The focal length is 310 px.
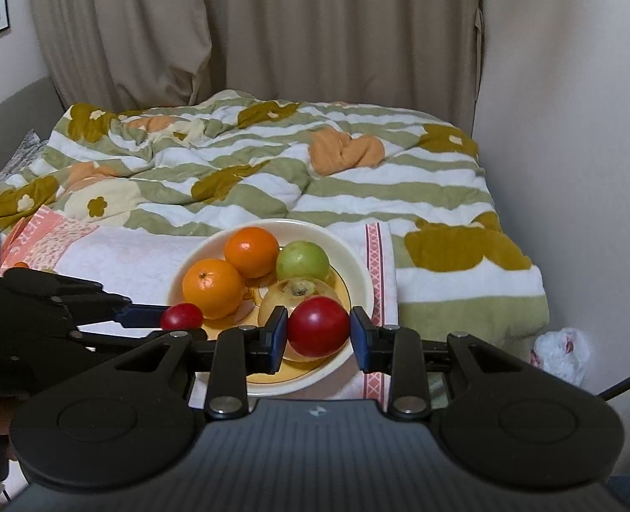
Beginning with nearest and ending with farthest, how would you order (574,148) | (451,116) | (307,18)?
1. (574,148)
2. (307,18)
3. (451,116)

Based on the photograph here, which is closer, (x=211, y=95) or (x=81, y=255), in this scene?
(x=81, y=255)

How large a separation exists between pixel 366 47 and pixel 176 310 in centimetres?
127.8

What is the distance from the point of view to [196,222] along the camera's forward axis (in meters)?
0.641

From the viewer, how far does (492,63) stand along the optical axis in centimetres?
82.8

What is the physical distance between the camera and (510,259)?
0.437 metres

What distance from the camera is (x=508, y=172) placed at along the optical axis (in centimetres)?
84.5

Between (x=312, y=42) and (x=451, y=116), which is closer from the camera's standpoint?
(x=312, y=42)

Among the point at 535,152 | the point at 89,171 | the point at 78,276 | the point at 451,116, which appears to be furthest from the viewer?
the point at 451,116

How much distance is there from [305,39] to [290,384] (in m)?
1.310

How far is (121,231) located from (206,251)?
225mm

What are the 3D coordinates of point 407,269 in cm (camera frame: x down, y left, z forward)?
(2.3, -14.8, 49.0)

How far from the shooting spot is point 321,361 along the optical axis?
0.850 ft

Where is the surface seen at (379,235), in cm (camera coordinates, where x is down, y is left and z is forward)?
(-2.5, -7.9, 38.0)

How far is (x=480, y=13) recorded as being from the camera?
782mm

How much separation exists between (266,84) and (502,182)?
1070 millimetres

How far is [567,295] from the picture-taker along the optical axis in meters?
0.546

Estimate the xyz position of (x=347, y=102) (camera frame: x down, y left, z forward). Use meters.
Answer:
(-0.675, -0.144, 1.266)

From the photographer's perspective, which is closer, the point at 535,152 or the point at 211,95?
the point at 535,152

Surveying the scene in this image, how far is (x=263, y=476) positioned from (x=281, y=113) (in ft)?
4.048

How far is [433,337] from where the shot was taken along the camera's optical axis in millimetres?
429

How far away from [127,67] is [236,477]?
63.39 inches

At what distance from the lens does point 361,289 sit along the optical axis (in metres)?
0.293
